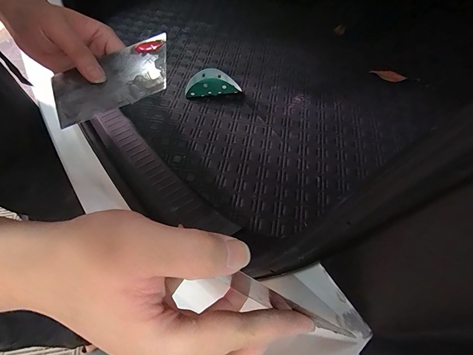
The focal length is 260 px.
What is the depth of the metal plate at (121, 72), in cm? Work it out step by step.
Opposite edges: (54, 103), (166, 58)
Real size ~ 12.9 cm
Apparent size = sqrt((166 - 54)**2 + (103 - 58)**2) = 121 px
Depth = focal length * real size / apparent size = 260 * 12.9 / 121 = 27.7 cm
